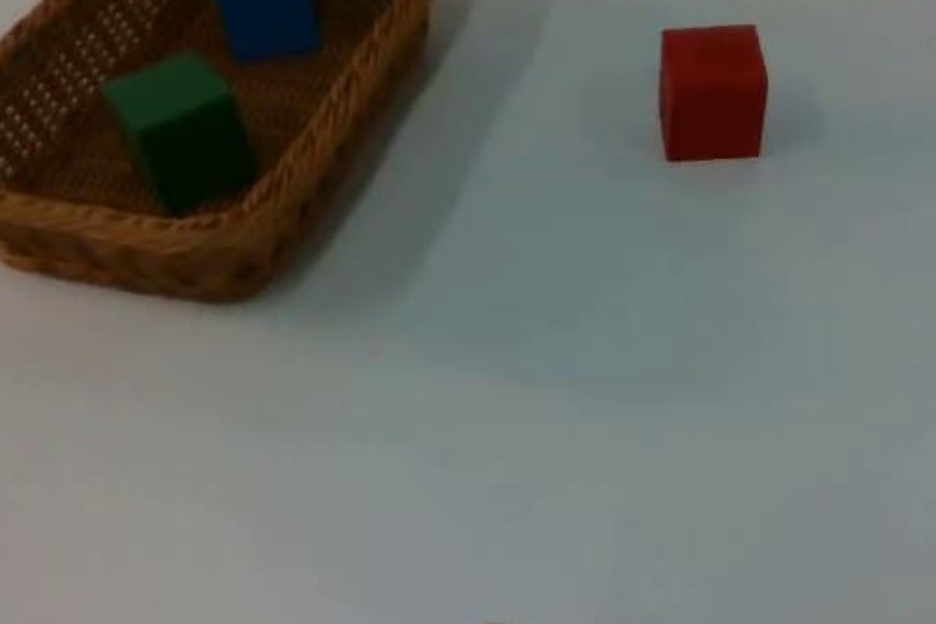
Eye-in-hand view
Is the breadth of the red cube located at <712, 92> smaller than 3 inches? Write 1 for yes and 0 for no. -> 1
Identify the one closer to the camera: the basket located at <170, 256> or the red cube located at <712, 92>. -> basket
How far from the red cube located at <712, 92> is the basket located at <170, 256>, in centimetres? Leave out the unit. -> 27
